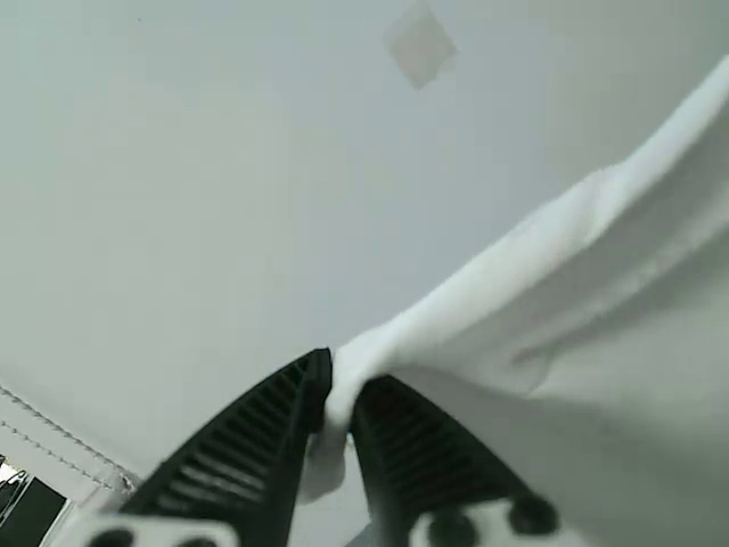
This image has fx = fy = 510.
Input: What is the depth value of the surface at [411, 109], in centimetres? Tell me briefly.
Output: Around 48.4 centimetres.
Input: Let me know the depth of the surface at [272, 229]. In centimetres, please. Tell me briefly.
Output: About 50.2 centimetres from the camera.
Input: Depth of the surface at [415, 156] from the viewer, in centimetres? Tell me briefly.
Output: It's 50.1 centimetres away.
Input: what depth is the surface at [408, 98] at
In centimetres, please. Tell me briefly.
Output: Estimated at 48.0 centimetres.
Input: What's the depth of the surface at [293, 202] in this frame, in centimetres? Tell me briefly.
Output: Around 49.6 centimetres.
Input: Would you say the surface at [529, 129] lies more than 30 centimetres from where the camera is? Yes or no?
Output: Yes
